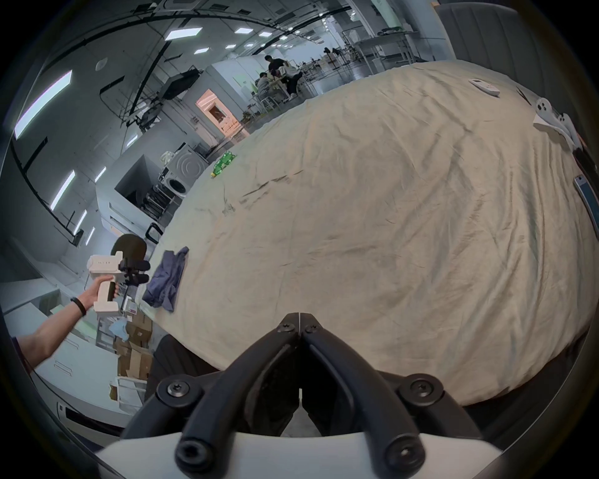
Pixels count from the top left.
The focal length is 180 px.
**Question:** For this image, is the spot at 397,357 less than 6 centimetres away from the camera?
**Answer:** no

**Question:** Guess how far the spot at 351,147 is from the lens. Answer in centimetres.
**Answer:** approximately 29.8 centimetres

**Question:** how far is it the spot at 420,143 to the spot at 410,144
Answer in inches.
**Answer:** approximately 0.7 inches

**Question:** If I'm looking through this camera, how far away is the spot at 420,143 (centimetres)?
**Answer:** approximately 21.2 centimetres

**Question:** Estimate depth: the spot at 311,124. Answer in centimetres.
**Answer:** approximately 47.4 centimetres

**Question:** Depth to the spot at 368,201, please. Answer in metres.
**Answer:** approximately 0.215 metres

